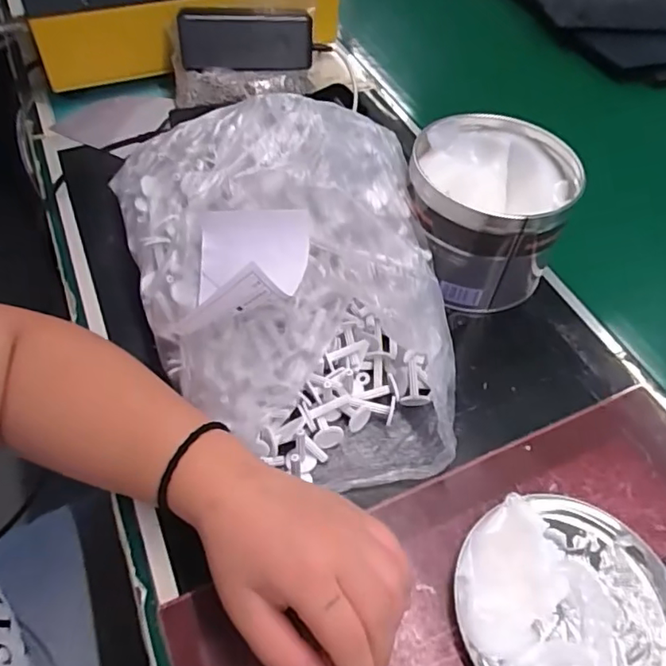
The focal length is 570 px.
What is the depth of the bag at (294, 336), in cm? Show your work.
Edge pixels: (237, 102), (342, 492)
Real size ≈ 28.2 cm
Size in the image = √((342 - 237)² + (492 - 102)²) = 404 px
Distance = focal length · real size / size in the image = 570 · 28.2 / 404 = 39.8 cm
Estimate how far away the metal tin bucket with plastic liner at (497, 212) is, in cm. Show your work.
Edge pixels: (496, 114), (496, 312)
Real size ≈ 16.4 cm
Size in the image = 312 - 114 = 198 px
Distance = focal length · real size / size in the image = 570 · 16.4 / 198 = 47.2 cm
